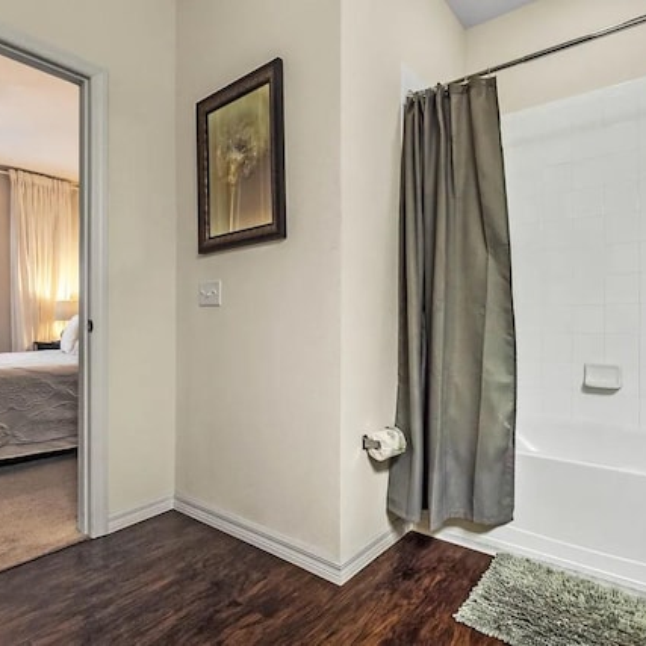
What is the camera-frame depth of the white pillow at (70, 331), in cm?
391.4
